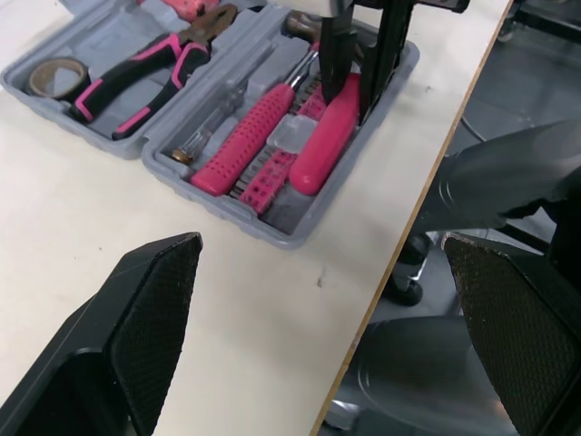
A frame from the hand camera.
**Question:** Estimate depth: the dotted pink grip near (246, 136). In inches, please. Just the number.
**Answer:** 9.4

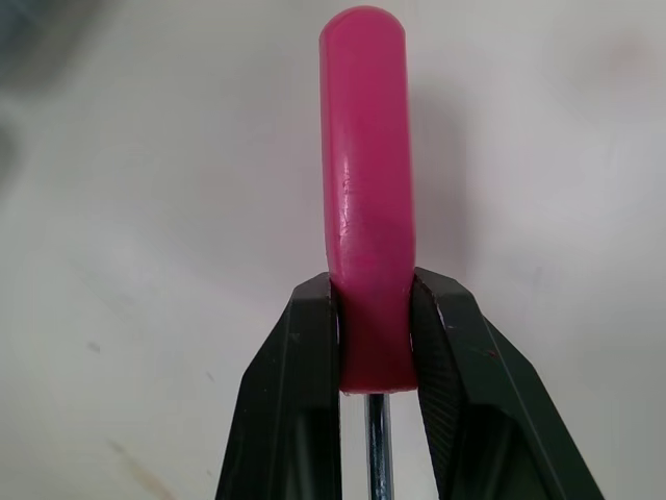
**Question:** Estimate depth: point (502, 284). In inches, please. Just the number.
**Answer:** 4.3

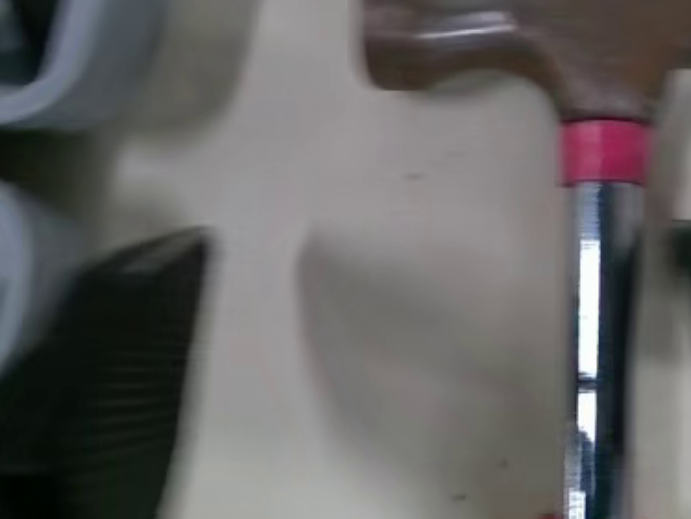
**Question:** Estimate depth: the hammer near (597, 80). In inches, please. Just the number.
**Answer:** 3.6

